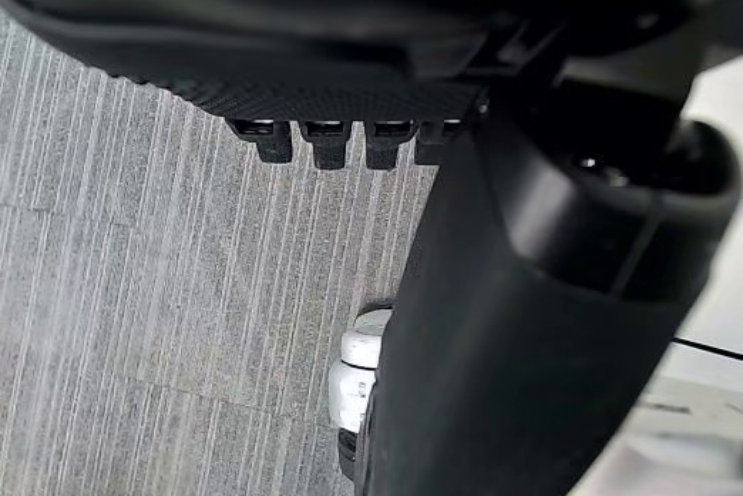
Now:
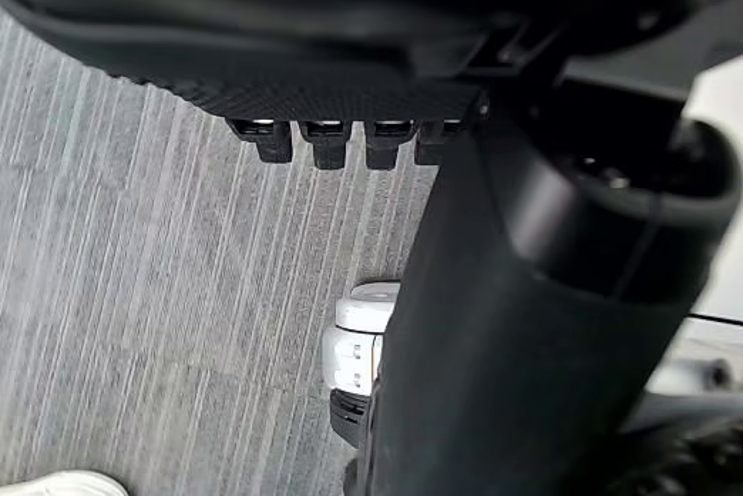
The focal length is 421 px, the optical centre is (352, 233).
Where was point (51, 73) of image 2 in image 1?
[66, 120]
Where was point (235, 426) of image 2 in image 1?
[248, 456]
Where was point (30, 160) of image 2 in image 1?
[49, 203]
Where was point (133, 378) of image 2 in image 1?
[148, 409]
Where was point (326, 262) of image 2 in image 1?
[330, 288]
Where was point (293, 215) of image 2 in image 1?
[296, 243]
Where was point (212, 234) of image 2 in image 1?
[219, 265]
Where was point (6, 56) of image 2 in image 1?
[24, 106]
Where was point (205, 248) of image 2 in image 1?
[212, 280]
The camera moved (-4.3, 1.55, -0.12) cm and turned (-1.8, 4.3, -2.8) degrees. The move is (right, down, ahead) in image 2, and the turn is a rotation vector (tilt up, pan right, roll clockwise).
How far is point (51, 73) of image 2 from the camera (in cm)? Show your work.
Match in image 1: (66, 120)
Lens distortion: small
Corrected for the turn = (66, 120) rotated by (1.8, -4.3, 2.8) degrees = (21, 83)
Parallax in x = 21 − 51 = -30 px
Pixels from centre = 21 − 352 = -331 px
Depth = (focal length × move right − pixels from centre × move ahead) ÷ parallax = (421 × (-4.3) − (-331) × (-0.12)) ÷ (-30) = (-1810.3 − 39.72) ÷ (-30) = -1850.02 ÷ (-30) = 61.7 cm
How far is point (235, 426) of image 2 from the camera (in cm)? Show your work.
Match in image 1: (248, 456)
Lens distortion: small
Corrected for the turn = (248, 456) rotated by (1.8, -4.3, 2.8) degrees = (205, 438)
Parallax in x = 205 − 235 = -30 px
Pixels from centre = 205 − 352 = -147 px
Depth = (focal length × move right − pixels from centre × move ahead) ÷ parallax = (421 × (-4.3) − (-147) × (-0.12)) ÷ (-30) = (-1810.3 − 17.64) ÷ (-30) = -1827.94 ÷ (-30) = 60.9 cm
